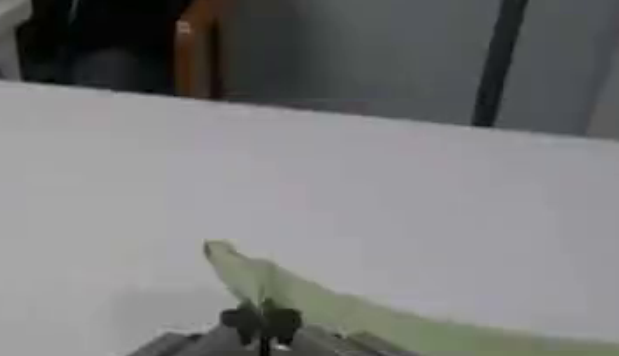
- Calculate the distance from point 604,172 to point 554,107. Give it in cm. No need to be exact.
- The distance is about 148 centimetres.
- Which of point 554,107 and point 604,172 is at the front, depth-wise?
- Point 604,172 is closest.
- Estimate the distance from the camera to point 286,174. Give it in cm. No need to be exact.
- About 37 centimetres.
- Which would the camera see as farther away: point 107,279 or point 111,128?
- The farther one is point 111,128.
